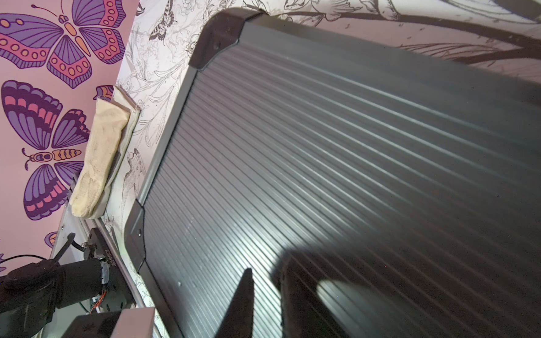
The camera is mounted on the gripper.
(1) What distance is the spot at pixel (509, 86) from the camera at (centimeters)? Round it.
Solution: 7 cm
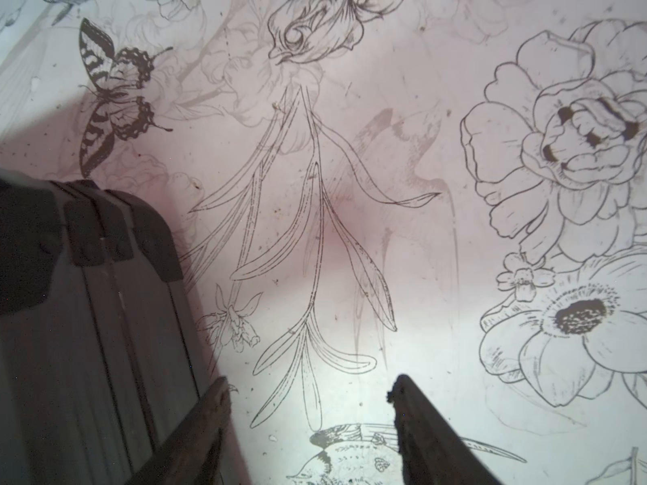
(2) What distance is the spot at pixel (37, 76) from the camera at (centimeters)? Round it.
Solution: 17 cm
